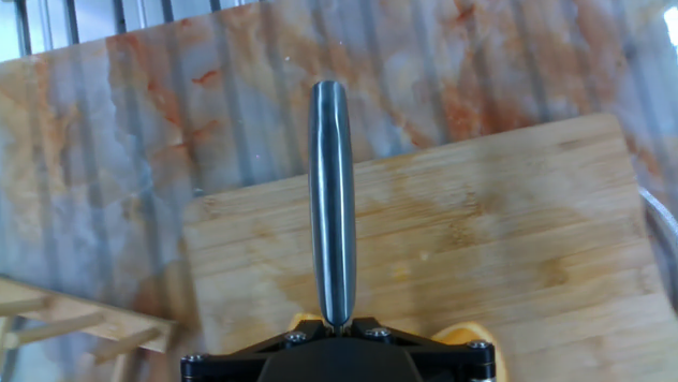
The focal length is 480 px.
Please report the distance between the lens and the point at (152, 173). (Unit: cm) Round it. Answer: About 38 cm.
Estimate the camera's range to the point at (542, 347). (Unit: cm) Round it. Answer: About 34 cm.
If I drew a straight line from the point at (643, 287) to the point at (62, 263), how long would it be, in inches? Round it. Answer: About 17 in.
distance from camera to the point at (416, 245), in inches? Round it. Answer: About 14 in.
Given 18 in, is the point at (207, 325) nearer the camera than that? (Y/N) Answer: Y.
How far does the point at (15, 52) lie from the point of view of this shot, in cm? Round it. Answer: About 39 cm.
